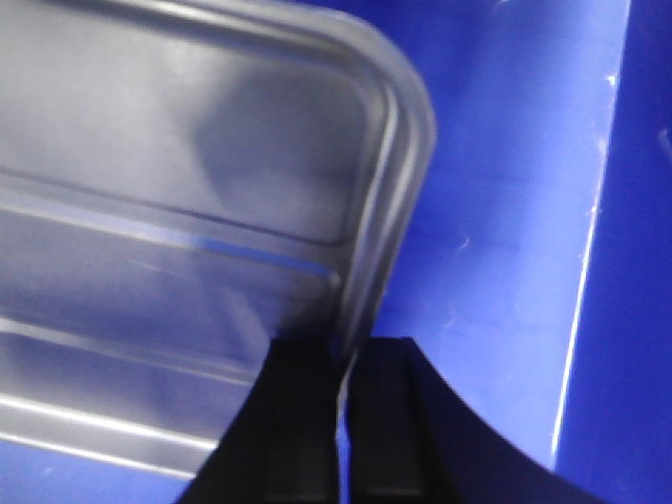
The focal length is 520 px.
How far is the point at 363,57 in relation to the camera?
0.086 metres

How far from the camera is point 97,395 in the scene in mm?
140

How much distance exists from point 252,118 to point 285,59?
0.042 feet

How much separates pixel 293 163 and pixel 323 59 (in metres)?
0.021

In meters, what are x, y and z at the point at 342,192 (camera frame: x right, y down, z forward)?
(0.001, -0.008, 0.102)

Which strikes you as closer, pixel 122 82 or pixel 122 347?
pixel 122 82

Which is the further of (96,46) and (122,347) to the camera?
(122,347)

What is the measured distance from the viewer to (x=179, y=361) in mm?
131

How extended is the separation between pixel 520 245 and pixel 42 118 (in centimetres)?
20.0

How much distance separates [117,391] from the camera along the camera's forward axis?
13.8 centimetres

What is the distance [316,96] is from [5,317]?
0.324 feet

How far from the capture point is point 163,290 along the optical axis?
12.0 centimetres

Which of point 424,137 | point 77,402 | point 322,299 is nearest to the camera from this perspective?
point 424,137

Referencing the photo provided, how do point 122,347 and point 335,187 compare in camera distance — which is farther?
point 122,347

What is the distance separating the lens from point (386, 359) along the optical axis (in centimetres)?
9.9

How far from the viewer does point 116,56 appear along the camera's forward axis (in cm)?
9.4

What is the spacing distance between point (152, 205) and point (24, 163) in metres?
0.028

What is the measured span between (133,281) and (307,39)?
6.9cm

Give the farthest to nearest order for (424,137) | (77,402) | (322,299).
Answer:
1. (77,402)
2. (322,299)
3. (424,137)

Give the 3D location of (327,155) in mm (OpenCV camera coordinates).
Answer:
(-2, -15, 98)

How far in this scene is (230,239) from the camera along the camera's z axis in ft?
0.364

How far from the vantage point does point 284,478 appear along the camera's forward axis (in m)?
0.072

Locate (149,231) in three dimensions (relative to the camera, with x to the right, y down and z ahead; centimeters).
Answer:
(-4.0, -0.1, 11.3)
